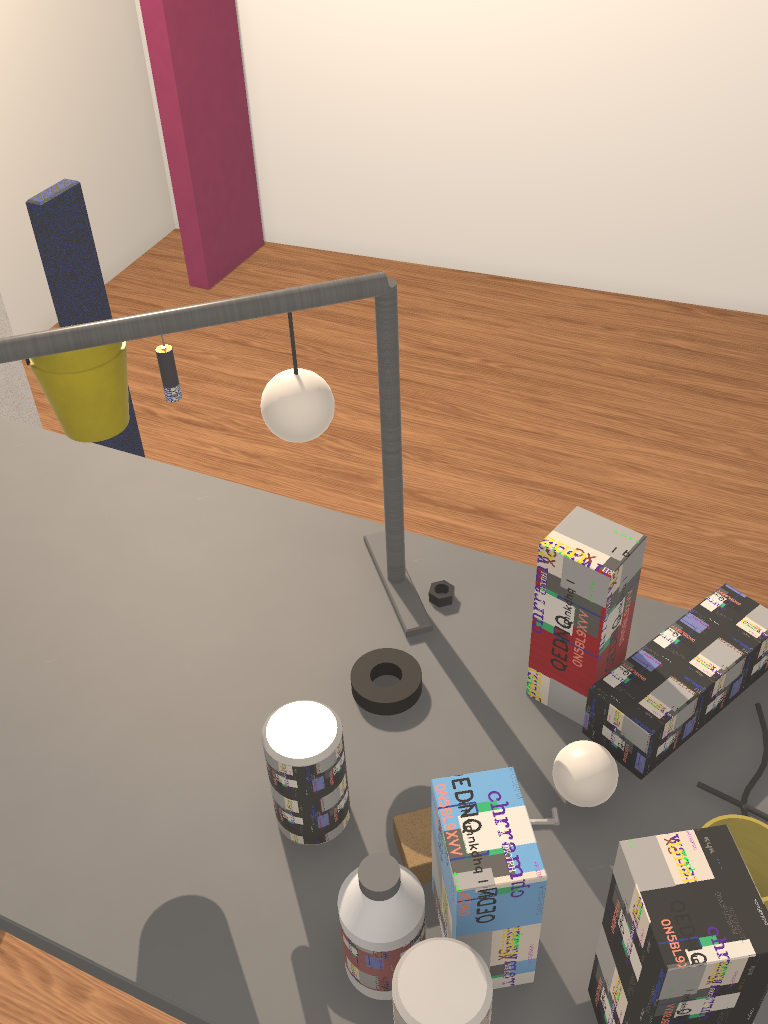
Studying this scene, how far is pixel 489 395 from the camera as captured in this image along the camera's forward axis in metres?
2.972

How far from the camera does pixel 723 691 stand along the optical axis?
93.6cm

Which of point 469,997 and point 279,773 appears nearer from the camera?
point 469,997

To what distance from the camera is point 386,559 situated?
3.689 ft

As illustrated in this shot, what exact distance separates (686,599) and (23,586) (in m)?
1.615

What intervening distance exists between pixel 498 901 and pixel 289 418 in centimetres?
43.9

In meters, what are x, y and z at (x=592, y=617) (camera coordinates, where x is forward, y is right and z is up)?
(0.863, 0.180, -0.091)

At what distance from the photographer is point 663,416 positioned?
285.9cm

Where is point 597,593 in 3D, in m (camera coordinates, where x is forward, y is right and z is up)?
(0.843, 0.180, -0.069)

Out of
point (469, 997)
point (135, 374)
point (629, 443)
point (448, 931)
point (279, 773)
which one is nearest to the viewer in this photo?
point (469, 997)

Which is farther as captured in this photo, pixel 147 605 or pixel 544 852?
pixel 147 605

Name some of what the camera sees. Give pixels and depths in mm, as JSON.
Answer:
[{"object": "box", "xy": [679, 680], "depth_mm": 909}]

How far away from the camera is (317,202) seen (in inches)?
143.25

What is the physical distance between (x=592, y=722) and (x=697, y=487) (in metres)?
1.815

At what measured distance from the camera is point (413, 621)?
105.0 centimetres

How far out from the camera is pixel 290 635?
41.63 inches

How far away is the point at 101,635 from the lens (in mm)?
1067

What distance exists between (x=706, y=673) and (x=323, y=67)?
9.640ft
